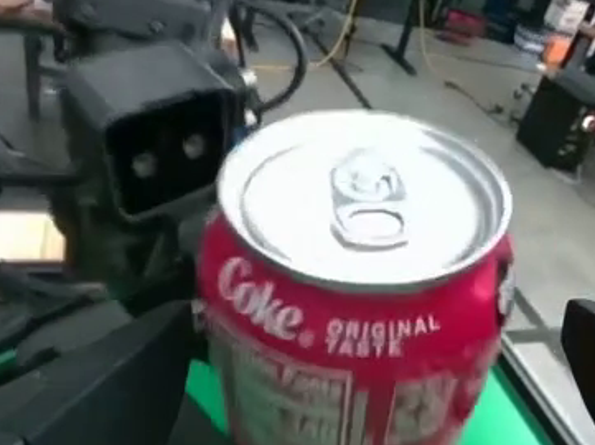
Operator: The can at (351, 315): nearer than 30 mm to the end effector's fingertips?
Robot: Yes
